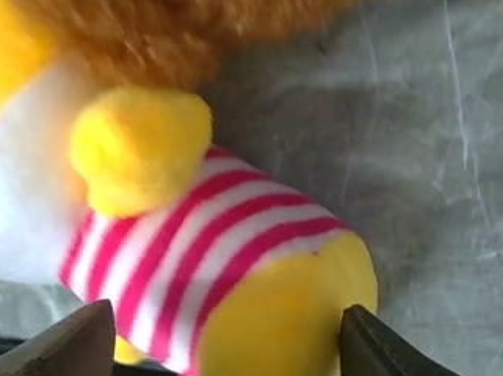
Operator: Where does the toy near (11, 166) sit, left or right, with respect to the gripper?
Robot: left
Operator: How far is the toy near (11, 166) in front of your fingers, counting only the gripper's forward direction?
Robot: 2.8 cm
